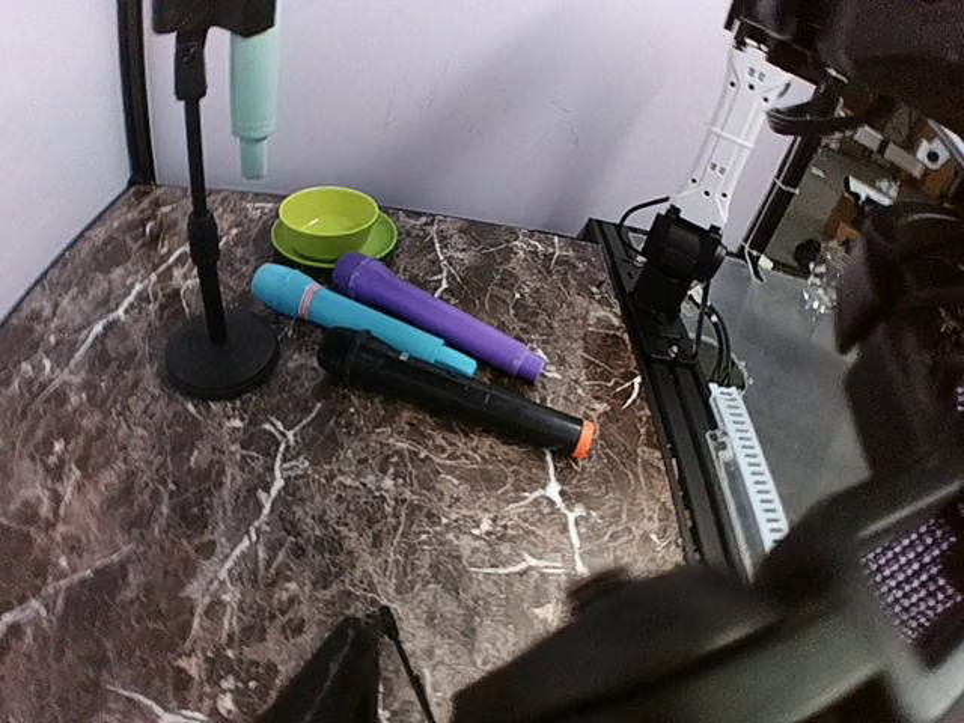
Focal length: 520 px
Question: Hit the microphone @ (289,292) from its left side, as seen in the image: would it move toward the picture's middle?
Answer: yes

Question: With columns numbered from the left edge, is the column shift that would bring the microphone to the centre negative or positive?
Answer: positive

